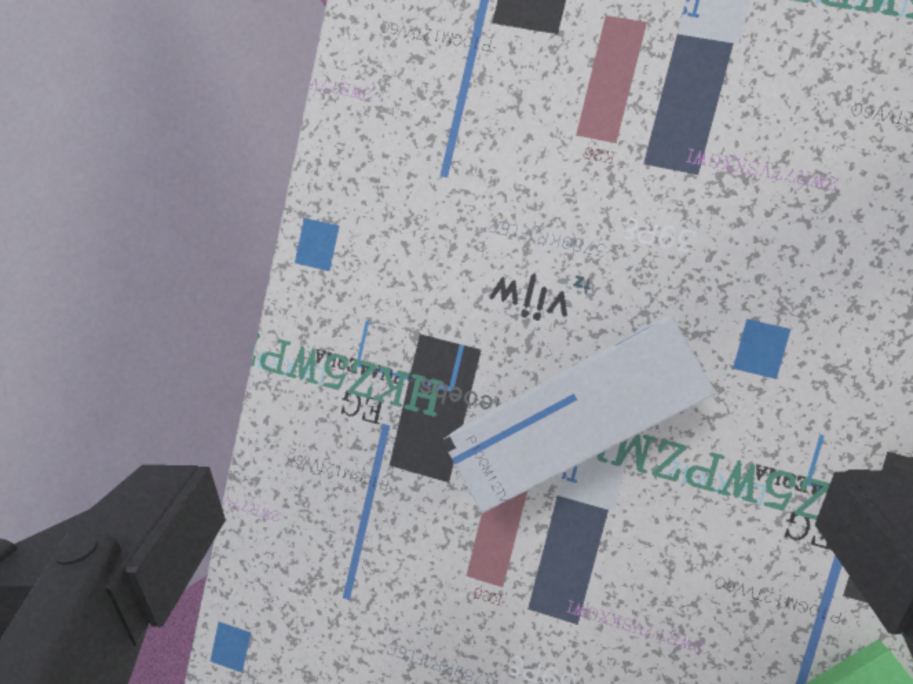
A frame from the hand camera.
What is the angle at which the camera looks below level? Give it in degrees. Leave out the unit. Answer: 78
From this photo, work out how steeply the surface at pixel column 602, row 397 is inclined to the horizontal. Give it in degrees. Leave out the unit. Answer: 0
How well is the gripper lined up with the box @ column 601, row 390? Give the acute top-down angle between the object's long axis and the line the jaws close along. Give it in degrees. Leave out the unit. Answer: 29
